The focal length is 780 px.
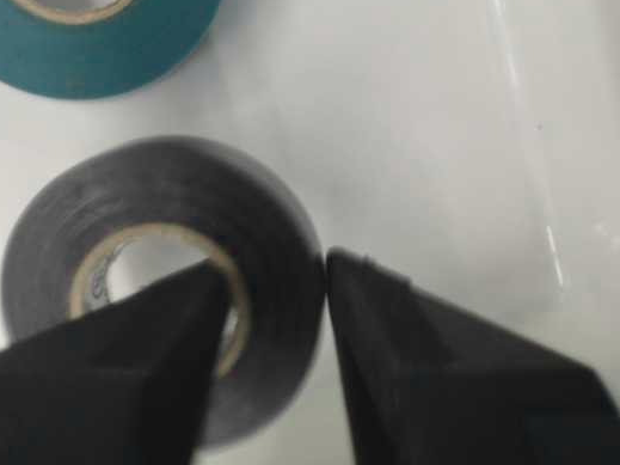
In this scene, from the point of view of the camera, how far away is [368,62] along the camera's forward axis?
8.26 inches

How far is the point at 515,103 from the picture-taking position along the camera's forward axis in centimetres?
21.8

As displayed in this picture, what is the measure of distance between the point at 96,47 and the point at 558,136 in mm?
123

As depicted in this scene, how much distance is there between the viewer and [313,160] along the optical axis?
21.1 cm

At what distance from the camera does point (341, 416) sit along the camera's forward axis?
21.2 cm

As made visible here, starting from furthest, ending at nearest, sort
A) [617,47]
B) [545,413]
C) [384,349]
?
[617,47] > [384,349] > [545,413]

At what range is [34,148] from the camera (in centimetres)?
19.7

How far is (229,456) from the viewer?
206 mm

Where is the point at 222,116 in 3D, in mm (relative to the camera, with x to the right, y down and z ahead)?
(-23, -30, 204)

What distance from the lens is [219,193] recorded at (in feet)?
0.550

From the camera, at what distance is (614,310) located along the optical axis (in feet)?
0.702

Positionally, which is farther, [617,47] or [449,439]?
[617,47]

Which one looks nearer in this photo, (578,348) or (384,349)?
(384,349)

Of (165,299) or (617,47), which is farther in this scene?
(617,47)

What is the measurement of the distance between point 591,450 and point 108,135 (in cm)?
15.3

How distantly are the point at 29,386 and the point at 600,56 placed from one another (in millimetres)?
162

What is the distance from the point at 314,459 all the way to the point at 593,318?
0.088m

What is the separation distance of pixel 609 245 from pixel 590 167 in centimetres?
2.2

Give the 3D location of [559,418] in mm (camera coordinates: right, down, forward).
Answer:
(26, 19, 80)

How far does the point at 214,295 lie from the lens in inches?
6.17

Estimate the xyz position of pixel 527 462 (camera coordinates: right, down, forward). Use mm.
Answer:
(22, 23, 78)

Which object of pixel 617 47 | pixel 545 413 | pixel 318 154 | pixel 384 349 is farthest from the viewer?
pixel 318 154

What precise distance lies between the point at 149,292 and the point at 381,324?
39 millimetres
